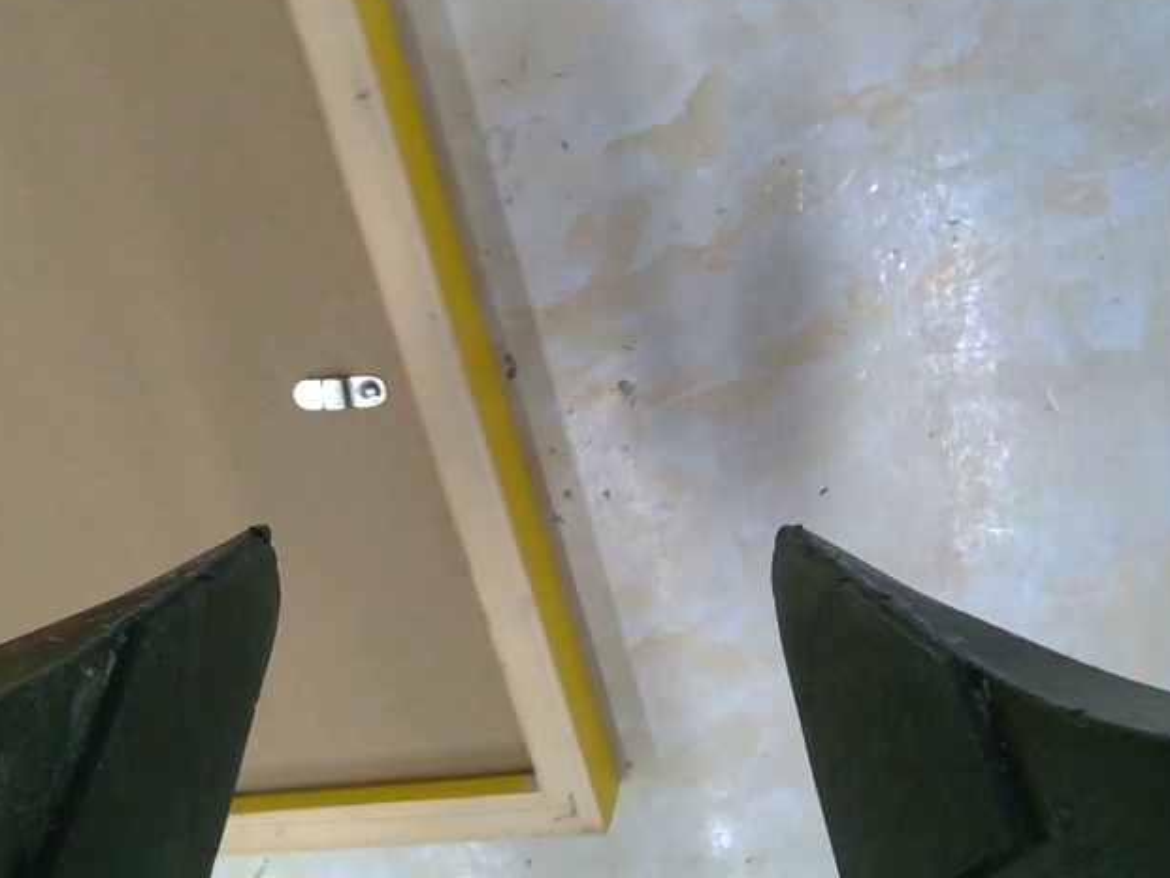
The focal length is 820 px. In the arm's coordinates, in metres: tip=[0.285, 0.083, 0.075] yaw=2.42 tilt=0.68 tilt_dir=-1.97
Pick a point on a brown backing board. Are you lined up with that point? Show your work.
Brown backing board: pixel (61, 276)
Going straight down, the gripper lands at: (589, 459)
Offset right in the image ≈ -0.150 m
Offset up in the image ≈ 0.044 m
Image right, in the arm's axes = (cos(yaw), sin(yaw)) = (cos(2.42), sin(2.42)) = (-0.751, 0.661)
Image up, in the arm's axes = (-sin(yaw), cos(yaw)) = (-0.661, -0.751)
Move = offset right × image right + offset up × image up = -0.150 × (-0.751, 0.661) + 0.044 × (-0.661, -0.751) = (0.084, -0.132) m
Target = tip + move = (0.285, 0.083) + (0.084, -0.132) = (0.369, -0.049) m
Length of the move = √(0.084² + (-0.132)²) = 0.156 m
Lined up (within 0.02 m)? 0.156 ≥ 0.02, so no
